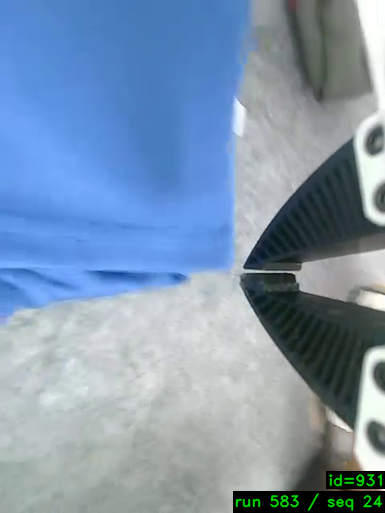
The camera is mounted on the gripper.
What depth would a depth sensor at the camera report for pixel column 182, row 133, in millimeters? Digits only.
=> 185
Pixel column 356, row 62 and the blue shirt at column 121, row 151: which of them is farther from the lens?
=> pixel column 356, row 62
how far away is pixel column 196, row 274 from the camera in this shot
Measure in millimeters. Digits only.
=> 196
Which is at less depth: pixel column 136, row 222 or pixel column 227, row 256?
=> pixel column 136, row 222
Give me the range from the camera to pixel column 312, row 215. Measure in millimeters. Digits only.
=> 96
